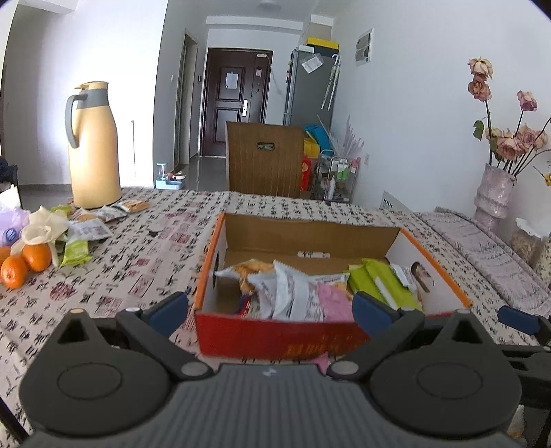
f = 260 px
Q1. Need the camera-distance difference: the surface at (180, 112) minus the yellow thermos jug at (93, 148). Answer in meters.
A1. ~2.80 m.

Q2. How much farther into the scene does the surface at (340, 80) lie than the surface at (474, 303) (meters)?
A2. ~2.18 m.

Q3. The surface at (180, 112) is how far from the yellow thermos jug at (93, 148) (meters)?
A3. ~3.30 m.

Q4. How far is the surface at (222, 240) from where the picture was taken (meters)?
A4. ~0.40 m.

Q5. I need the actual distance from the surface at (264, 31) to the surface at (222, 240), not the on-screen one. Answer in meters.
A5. ~4.80 m.

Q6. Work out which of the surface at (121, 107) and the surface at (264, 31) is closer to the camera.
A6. The surface at (121, 107).

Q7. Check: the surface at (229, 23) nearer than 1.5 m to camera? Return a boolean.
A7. False

